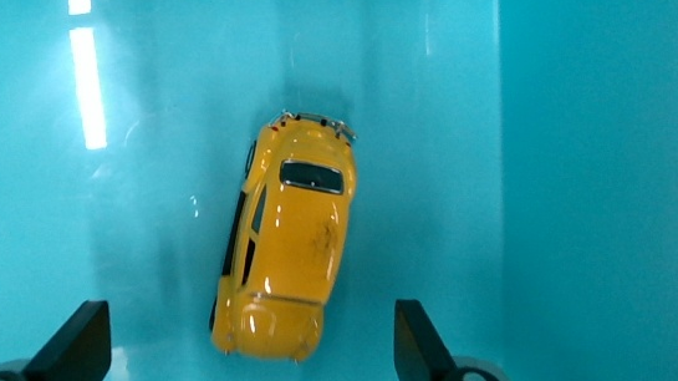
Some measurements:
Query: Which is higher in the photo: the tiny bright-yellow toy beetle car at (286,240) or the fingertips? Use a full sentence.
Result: In the photo, the tiny bright-yellow toy beetle car at (286,240) appears higher than the fingertips.
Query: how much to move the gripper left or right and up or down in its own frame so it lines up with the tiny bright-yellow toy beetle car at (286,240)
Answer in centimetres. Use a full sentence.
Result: The sideways and vertical offset from the gripper's axis to the tiny bright-yellow toy beetle car at (286,240) is 1.1 cm to the right and 2.1 cm up.
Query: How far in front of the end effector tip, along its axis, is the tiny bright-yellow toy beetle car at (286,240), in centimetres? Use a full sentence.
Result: The forward offset of the tiny bright-yellow toy beetle car at (286,240) from the gripper's fingertips along the tool axis is 1.1 cm.
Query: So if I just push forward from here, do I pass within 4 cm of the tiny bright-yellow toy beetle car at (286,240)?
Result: Yes.
